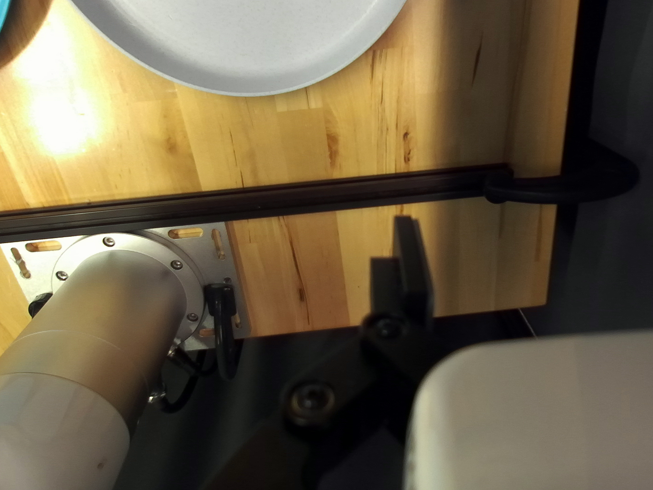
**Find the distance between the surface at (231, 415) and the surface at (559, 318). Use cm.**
Roughly 38.3 cm.

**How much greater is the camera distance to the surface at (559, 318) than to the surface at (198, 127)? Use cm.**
Roughly 16.7 cm.

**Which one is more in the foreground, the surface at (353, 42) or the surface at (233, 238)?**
The surface at (353, 42).

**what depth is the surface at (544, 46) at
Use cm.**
Roughly 34.3 cm.

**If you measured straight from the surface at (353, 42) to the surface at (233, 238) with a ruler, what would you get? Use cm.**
Roughly 18.6 cm.

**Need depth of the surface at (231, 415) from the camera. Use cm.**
Roughly 52.4 cm.

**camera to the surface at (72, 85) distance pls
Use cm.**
Roughly 35.9 cm.

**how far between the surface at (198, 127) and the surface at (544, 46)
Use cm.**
Roughly 26.5 cm.

